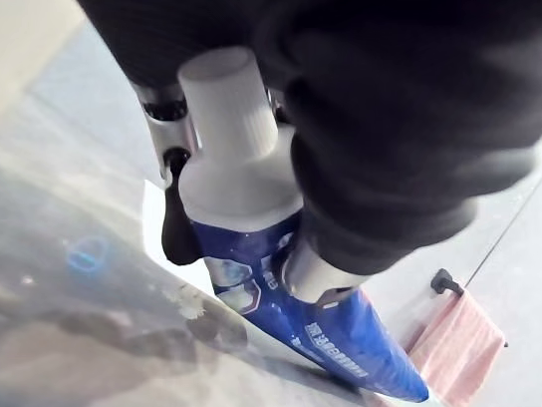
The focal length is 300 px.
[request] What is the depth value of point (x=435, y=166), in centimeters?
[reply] Looks like 5 cm.
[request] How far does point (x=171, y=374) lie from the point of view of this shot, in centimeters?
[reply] The depth is 9 cm.
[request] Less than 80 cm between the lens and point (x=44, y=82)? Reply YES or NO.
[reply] YES.
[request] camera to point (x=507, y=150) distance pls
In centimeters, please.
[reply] Point (x=507, y=150) sits about 5 cm away.
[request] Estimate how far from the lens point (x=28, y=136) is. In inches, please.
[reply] About 9 in from the camera.
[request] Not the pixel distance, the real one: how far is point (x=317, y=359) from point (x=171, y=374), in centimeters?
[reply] Roughly 7 cm.
